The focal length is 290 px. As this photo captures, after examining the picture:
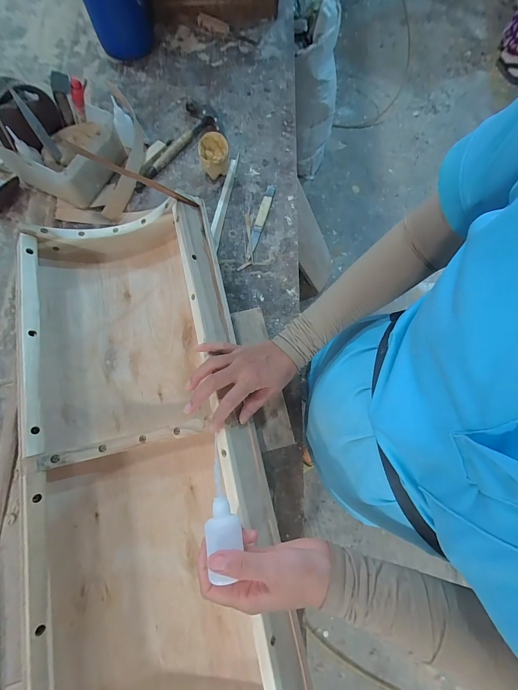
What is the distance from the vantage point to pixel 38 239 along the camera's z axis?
1.477ft

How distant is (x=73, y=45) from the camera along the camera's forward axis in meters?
0.653

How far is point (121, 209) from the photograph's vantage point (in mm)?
555

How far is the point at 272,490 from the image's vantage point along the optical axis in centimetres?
43.2

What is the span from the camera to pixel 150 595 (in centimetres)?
38.1

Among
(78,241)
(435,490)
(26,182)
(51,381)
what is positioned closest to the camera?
(435,490)

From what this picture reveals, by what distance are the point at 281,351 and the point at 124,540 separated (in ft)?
1.116

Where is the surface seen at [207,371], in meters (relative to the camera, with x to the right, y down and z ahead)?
(-0.065, 0.034, 0.359)

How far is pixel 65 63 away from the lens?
0.637 m

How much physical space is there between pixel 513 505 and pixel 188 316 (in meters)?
0.419

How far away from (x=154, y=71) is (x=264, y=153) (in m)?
0.326

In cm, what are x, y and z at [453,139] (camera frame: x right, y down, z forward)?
(121.2, -128.3, 178.2)

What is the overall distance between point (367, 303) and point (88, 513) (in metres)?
0.473

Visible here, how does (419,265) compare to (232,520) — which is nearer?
(232,520)

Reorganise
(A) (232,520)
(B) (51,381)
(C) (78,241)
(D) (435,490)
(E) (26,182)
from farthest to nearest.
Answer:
(E) (26,182)
(C) (78,241)
(B) (51,381)
(A) (232,520)
(D) (435,490)

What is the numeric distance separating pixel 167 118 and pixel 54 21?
15.93 inches

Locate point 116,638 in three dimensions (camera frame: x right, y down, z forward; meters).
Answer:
(-0.180, 0.371, 0.361)

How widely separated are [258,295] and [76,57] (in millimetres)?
708

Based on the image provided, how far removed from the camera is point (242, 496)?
33.1 centimetres

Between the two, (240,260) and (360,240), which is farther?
(360,240)

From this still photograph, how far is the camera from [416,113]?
1.783 metres

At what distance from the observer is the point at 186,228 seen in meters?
0.424

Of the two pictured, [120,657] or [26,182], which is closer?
[120,657]
